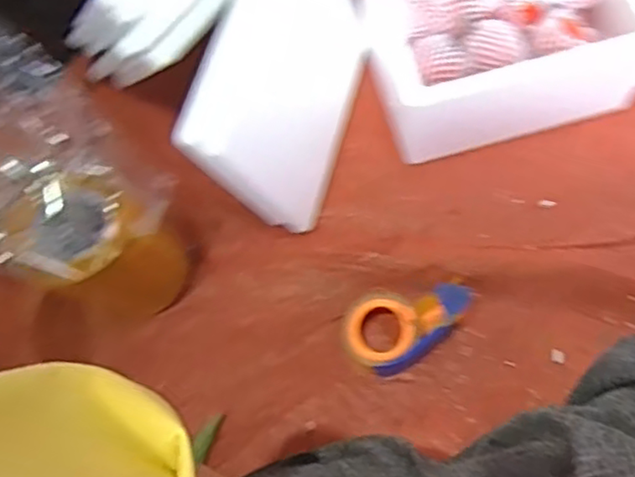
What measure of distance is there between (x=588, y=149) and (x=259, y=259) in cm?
46.9

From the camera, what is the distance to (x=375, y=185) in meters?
0.870

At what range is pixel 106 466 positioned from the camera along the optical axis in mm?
287

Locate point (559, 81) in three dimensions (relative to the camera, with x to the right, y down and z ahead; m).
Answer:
(0.316, -0.204, 0.785)

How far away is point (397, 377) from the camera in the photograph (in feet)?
2.555

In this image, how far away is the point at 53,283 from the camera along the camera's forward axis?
825 millimetres

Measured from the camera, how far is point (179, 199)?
86.3 centimetres

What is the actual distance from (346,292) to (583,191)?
13.60 inches

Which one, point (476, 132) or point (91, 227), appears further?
point (476, 132)

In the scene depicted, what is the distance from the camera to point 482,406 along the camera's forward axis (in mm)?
747

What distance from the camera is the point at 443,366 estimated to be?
0.778 metres

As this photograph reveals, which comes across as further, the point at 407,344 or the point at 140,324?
the point at 140,324

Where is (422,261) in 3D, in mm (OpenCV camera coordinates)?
(139, 30, 817)

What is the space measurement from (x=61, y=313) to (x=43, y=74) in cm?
30.7

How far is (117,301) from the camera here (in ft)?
2.821

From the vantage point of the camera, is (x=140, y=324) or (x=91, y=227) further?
(x=140, y=324)

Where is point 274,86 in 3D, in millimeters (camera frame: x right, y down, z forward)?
(-49, -188, 797)

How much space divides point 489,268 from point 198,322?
14.63 inches

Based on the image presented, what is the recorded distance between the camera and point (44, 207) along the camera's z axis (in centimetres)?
69.9

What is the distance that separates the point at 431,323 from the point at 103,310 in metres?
0.410

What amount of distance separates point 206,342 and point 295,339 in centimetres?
10.9
